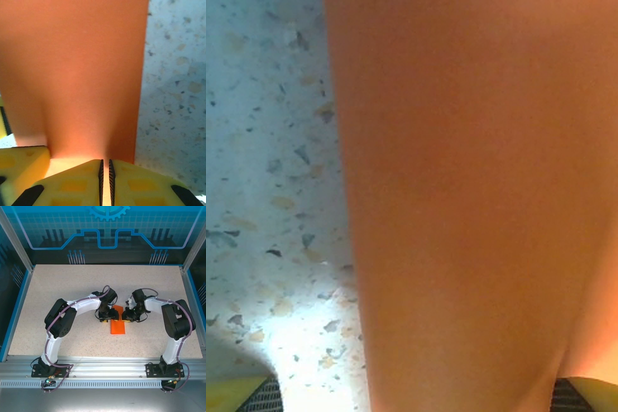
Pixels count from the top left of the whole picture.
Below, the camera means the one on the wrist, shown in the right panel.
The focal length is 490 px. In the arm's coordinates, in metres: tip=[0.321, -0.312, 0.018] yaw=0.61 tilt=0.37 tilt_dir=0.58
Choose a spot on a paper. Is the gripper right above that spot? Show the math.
Paper: at (535, 166)
Going straight down, the gripper lands at: (412, 391)
Gap right in the picture ≈ 0.021 m
Gap up in the picture ≈ 0.043 m
Picture right, in the arm's axes = (cos(yaw), sin(yaw)) = (cos(0.61), sin(0.61)) = (0.820, 0.573)
Picture up, in the arm's axes = (-sin(yaw), cos(yaw)) = (-0.573, 0.820)
Move = gap right · picture right + gap up · picture up = 0.021 · (0.820, 0.573) + 0.043 · (-0.573, 0.820) = (-0.007, 0.047) m
Goal = tip + move = (0.321, -0.312) + (-0.007, 0.047) = (0.314, -0.265) m
Distance to move = √((-0.007)² + 0.047²) = 0.048 m
Lined up (within 0.02 m)? 0.048 ≥ 0.02, so no
